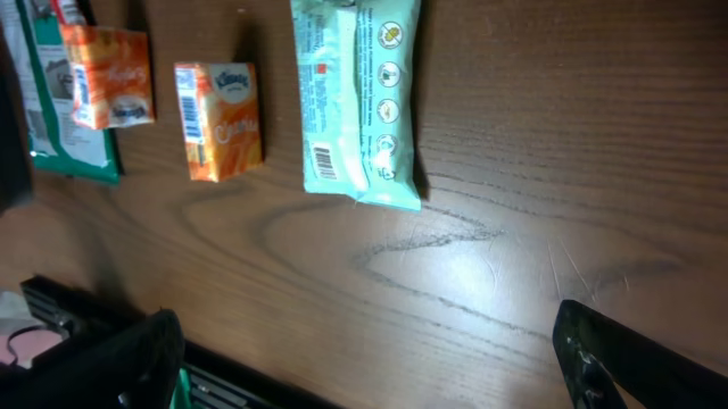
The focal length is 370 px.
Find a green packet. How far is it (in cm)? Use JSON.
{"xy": [355, 34], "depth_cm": 19.3}
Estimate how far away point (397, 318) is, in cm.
27.4
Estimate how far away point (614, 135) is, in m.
0.18
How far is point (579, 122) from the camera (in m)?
0.18
